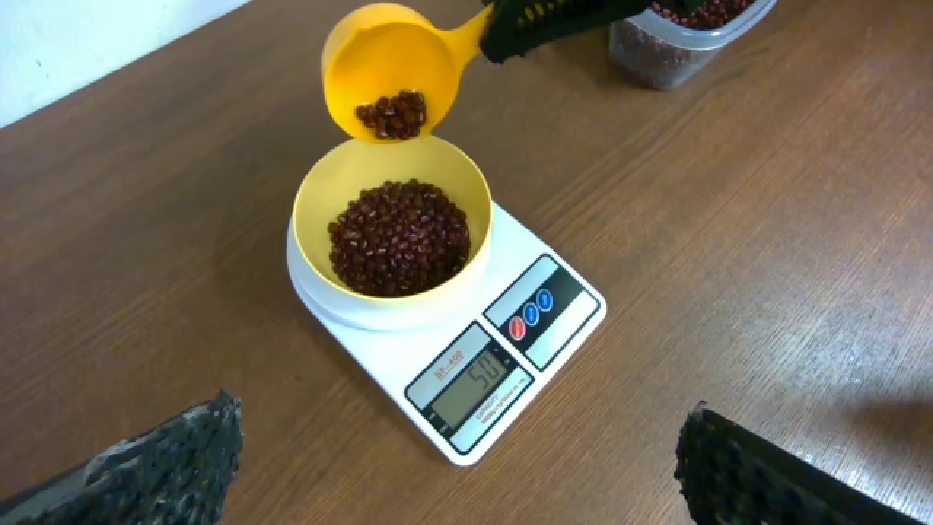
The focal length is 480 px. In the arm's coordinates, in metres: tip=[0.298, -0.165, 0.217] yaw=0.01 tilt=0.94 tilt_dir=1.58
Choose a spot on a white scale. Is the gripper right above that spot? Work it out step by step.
White scale: at (464, 369)
Where the gripper would land: (466, 485)
Offset right in the image ≈ -0.001 m
Offset up in the image ≈ 0.068 m
Image right, in the arm's axes = (cos(yaw), sin(yaw)) = (cos(0.01), sin(0.01)) = (1.000, 0.010)
Image up, in the arm's axes = (-sin(yaw), cos(yaw)) = (-0.010, 1.000)
Move = offset right × image right + offset up × image up = -0.001 × (1.000, 0.010) + 0.068 × (-0.010, 1.000) = (-0.002, 0.068) m
Goal = tip + move = (0.298, -0.165) + (-0.002, 0.068) = (0.296, -0.097) m
Length of the move = √((-0.002)² + 0.068²) = 0.068 m
Lined up (within 0.02 m)? 0.068 ≥ 0.02, so no
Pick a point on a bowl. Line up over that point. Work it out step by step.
Bowl: at (357, 165)
Where the gripper would land: (466, 485)
Offset right in the image ≈ -0.074 m
Offset up in the image ≈ 0.193 m
Image right, in the arm's axes = (cos(yaw), sin(yaw)) = (cos(0.01), sin(0.01)) = (1.000, 0.010)
Image up, in the arm's axes = (-sin(yaw), cos(yaw)) = (-0.010, 1.000)
Move = offset right × image right + offset up × image up = -0.074 × (1.000, 0.010) + 0.193 × (-0.010, 1.000) = (-0.076, 0.192) m
Goal = tip + move = (0.298, -0.165) + (-0.076, 0.192) = (0.222, 0.027) m
Length of the move = √((-0.076)² + 0.192²) = 0.206 m
Already lined up (within 0.02 m)? 0.206 ≥ 0.02, so no
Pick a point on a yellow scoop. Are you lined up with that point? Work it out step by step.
Yellow scoop: at (389, 53)
Where the gripper would land: (466, 485)
Offset right in the image ≈ -0.036 m
Offset up in the image ≈ 0.176 m
Image right, in the arm's axes = (cos(yaw), sin(yaw)) = (cos(0.01), sin(0.01)) = (1.000, 0.010)
Image up, in the arm's axes = (-sin(yaw), cos(yaw)) = (-0.010, 1.000)
Move = offset right × image right + offset up × image up = -0.036 × (1.000, 0.010) + 0.176 × (-0.010, 1.000) = (-0.038, 0.176) m
Goal = tip + move = (0.298, -0.165) + (-0.038, 0.176) = (0.260, 0.011) m
Length of the move = √((-0.038)² + 0.176²) = 0.180 m
Lined up (within 0.02 m)? 0.180 ≥ 0.02, so no
